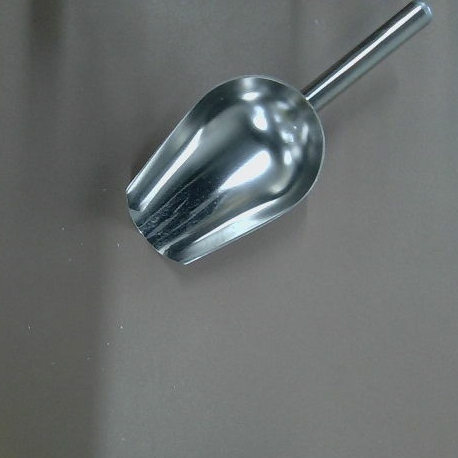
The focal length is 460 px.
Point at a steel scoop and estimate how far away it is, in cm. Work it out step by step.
Position in the image: (230, 169)
Opposite edges: (241, 77), (323, 159)
Apparent size = √((323 − 241)² + (159 − 77)²) = 116 px
Real size ≈ 7.9 cm
Distance = focal length × real size / apparent size = 460 × 7.9 / 116 = 31.3 cm
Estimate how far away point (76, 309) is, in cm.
35.1
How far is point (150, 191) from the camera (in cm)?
33.1
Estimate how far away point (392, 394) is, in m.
0.35
